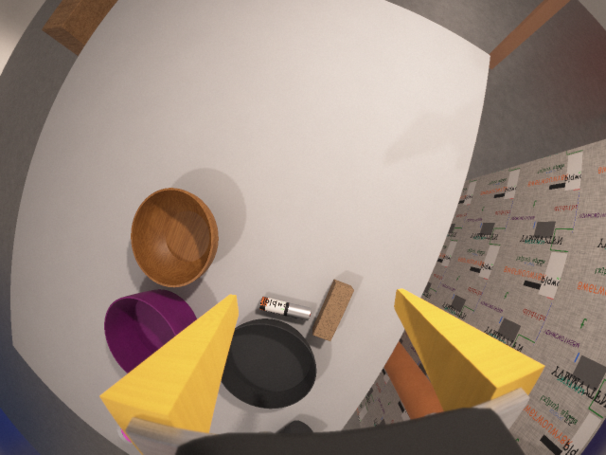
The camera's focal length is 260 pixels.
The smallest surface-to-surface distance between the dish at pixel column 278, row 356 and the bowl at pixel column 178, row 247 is 7.7 cm.
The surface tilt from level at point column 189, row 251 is 0 deg.
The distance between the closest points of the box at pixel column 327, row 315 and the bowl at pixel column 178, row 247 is 14.7 cm.
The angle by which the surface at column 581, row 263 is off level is 90 deg.
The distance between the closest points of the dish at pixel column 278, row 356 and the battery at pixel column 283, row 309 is 0.9 cm.
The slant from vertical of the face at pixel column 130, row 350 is 5 deg.
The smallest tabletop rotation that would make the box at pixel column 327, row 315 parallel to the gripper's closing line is 67 deg.
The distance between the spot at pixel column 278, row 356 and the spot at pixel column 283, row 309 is 7.8 cm.
